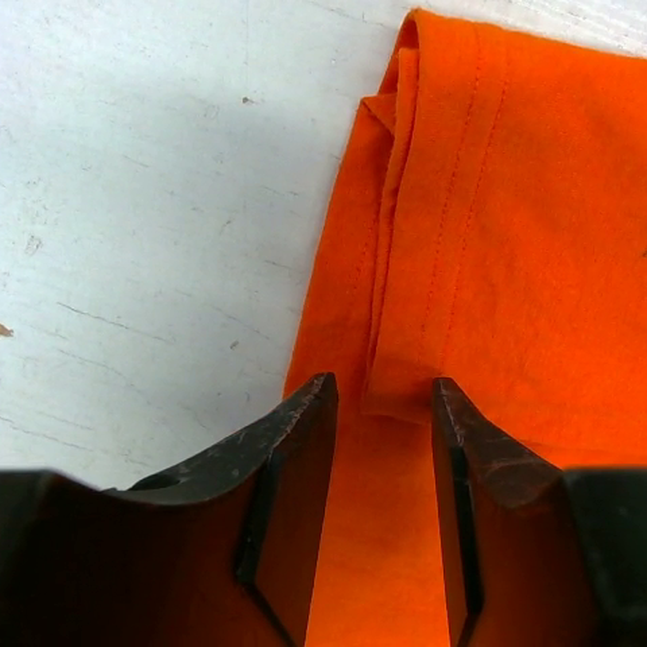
### If I'm looking through this camera, how far away is the orange cloth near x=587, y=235 (cm)?
15.0 cm

### Does the orange cloth appear on the left or right relative to the tool tip?
right

